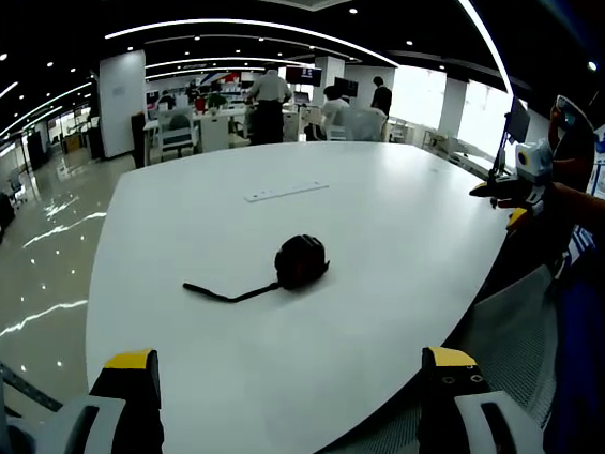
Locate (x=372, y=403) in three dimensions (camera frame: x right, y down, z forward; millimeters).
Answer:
(92, 227, 220)

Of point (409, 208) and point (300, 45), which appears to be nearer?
point (409, 208)

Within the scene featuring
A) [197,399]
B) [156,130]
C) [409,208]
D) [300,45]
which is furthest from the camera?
[300,45]

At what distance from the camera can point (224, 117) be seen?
3.132m

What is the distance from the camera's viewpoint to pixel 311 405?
0.219m

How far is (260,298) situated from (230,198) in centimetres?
36.1

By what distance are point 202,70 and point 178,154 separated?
4.645 m

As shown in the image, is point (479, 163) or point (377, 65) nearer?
point (479, 163)

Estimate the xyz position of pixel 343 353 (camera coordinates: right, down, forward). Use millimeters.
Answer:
(58, 179, 283)

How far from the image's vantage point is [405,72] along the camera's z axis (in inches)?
188.21

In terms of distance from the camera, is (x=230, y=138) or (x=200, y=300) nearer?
(x=200, y=300)

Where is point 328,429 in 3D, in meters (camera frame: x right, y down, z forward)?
(0.032, 0.241, 0.190)

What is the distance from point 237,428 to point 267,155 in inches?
38.96

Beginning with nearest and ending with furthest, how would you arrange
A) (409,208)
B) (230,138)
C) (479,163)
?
(409,208) → (479,163) → (230,138)

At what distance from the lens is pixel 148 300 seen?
31.5 cm

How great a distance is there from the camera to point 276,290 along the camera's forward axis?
37.3 cm

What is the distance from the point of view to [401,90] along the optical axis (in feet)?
16.520

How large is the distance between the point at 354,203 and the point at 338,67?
700.5 centimetres

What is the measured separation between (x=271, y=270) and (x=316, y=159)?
2.344 ft

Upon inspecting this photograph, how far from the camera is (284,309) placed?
34.2 centimetres

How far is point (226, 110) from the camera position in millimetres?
3509

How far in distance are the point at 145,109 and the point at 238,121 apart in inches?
94.40

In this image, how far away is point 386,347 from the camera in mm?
293
